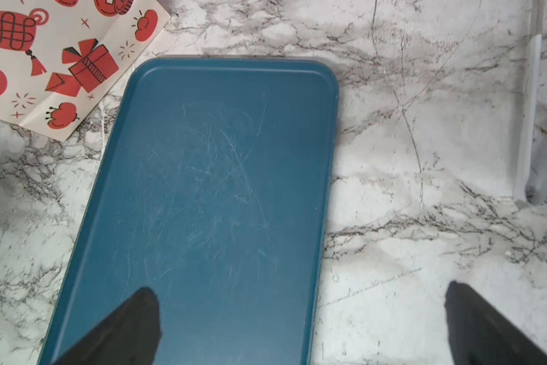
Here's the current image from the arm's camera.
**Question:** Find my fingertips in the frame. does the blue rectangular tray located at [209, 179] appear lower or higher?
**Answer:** higher

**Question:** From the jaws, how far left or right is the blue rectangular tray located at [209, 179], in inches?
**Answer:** 4.0 inches left

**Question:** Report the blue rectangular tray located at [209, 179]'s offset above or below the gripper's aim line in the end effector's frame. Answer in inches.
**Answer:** 3.7 inches down

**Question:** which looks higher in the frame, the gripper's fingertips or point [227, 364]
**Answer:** the gripper's fingertips

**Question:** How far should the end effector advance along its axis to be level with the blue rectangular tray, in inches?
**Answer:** 8.1 inches

